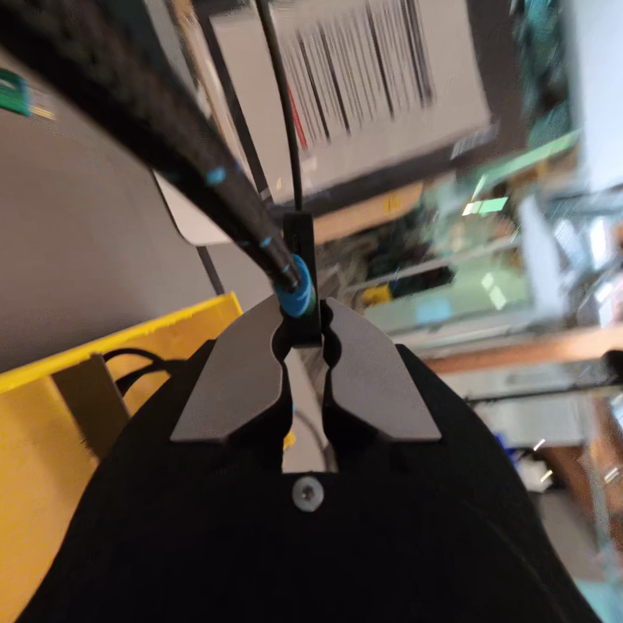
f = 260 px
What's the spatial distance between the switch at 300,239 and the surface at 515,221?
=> 437.2 cm
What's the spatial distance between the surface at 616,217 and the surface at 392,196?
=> 285.6 cm
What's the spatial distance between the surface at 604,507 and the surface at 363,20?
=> 706.7 cm
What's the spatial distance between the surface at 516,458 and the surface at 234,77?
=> 242.1 cm
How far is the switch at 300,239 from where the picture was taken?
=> 11.3 cm
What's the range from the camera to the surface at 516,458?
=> 175.7 cm
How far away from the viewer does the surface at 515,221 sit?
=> 339.4 cm
